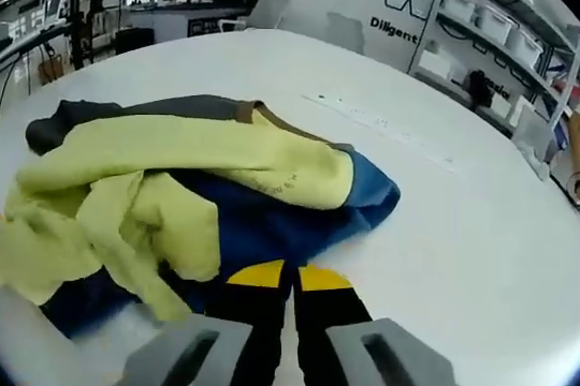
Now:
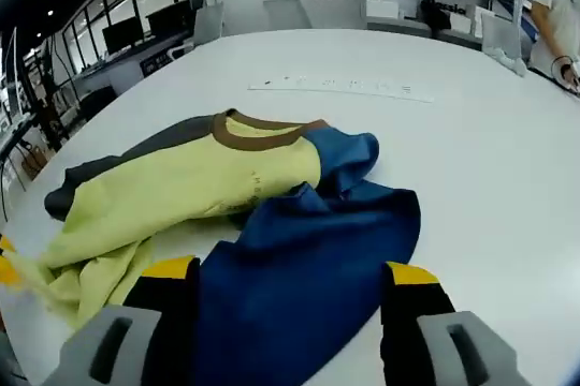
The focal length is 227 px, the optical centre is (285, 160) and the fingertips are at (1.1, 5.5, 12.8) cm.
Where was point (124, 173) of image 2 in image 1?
[125, 125]
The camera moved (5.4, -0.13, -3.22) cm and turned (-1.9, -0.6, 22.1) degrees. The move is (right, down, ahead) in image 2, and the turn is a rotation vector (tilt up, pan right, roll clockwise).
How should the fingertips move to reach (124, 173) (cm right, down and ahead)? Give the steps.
Same point in image 1: (125, 125)
Lens distortion: too large to triangulate
Depth ≈ 22.1 cm
Right of the camera ≈ -19.3 cm
Down from the camera ≈ 1.5 cm
Offset = (right, down, depth) − fingertips = (-19.3, 1.5, 22.1) − (1.1, 5.5, 12.8) = (-20.4, -4.0, 9.3) cm
If I closed now, would that point be between the fingertips? no
